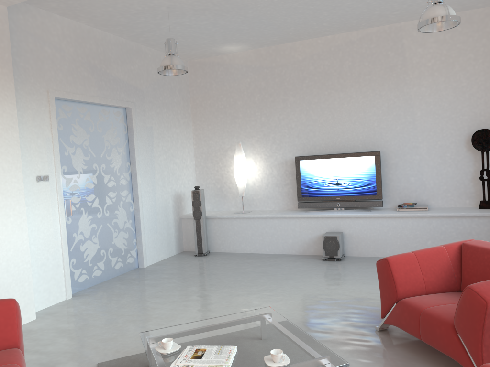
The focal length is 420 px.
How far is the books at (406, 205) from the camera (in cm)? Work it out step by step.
Edges: (397, 205), (413, 206)
Real span ~ 23.4 cm
Apparent span = sqrt((413 - 397)**2 + (206 - 205)**2) = 16 px
Distance from the camera = focal length * real span / apparent span = 420 * 23.4 / 16 = 614.2 cm
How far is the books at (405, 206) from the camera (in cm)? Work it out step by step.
Edges: (398, 206), (414, 206)
Real span ~ 24.3 cm
Apparent span = 414 - 398 = 16 px
Distance from the camera = focal length * real span / apparent span = 420 * 24.3 / 16 = 637.9 cm
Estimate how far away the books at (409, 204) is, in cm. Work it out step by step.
Edges: (400, 204), (416, 204)
Real span ~ 24.2 cm
Apparent span = 416 - 400 = 16 px
Distance from the camera = focal length * real span / apparent span = 420 * 24.2 / 16 = 635.2 cm
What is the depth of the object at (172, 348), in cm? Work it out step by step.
Edges: (155, 346), (181, 346)
Real span ~ 17.3 cm
Apparent span = 181 - 155 = 26 px
Distance from the camera = focal length * real span / apparent span = 420 * 17.3 / 26 = 279.5 cm
